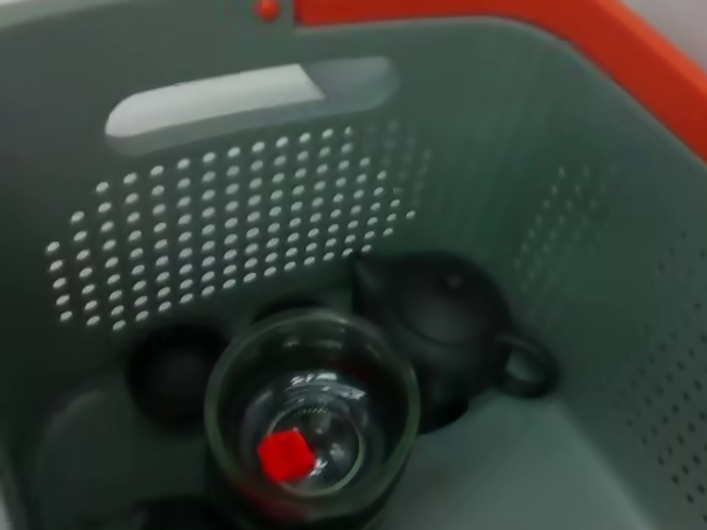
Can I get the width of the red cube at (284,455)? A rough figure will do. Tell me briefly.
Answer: That'd be about 2 cm.
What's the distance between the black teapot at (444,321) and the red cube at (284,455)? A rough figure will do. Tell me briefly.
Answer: Best guess: 9 cm.
